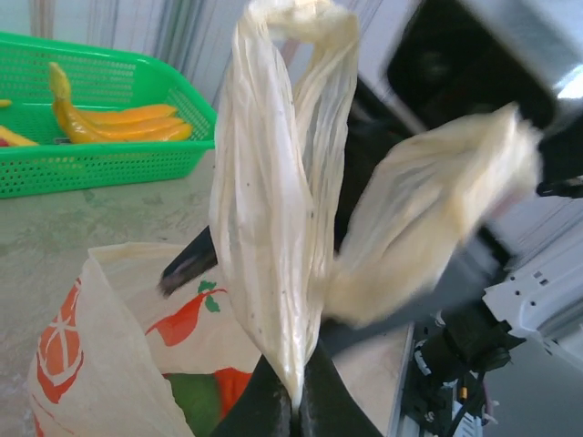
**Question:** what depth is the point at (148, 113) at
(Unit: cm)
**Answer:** Roughly 58.7 cm from the viewpoint.

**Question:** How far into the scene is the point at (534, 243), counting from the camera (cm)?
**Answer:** Depth: 69.2 cm.

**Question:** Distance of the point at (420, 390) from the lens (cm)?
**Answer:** 47.6 cm, roughly.

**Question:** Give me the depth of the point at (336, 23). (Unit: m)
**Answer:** Roughly 0.101 m from the viewpoint.

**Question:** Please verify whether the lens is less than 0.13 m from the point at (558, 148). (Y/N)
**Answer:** Y

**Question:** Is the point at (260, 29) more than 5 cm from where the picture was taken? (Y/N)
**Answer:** Y

